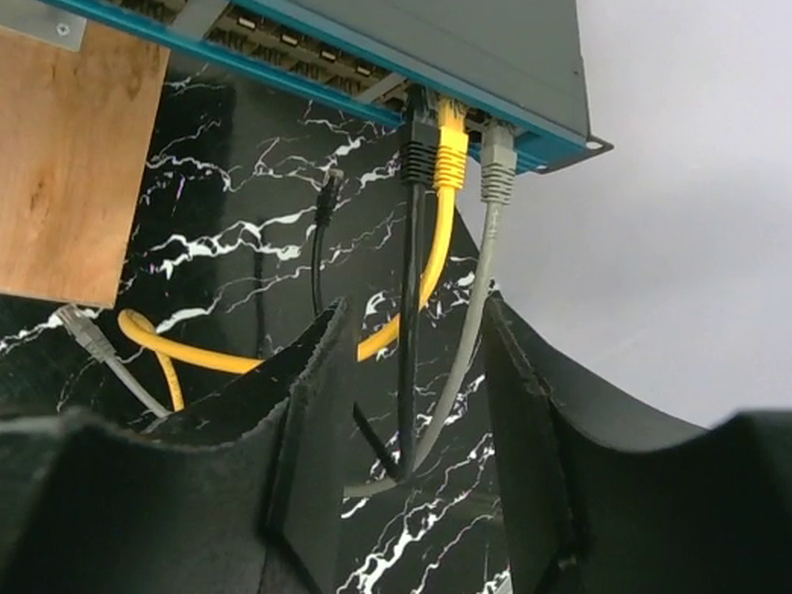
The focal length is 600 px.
To center on the wooden board @ (44, 126), the arm must translate left.
Along the tool axis, the wooden board @ (44, 126) sits beyond the tool tip by 23.0 centimetres.
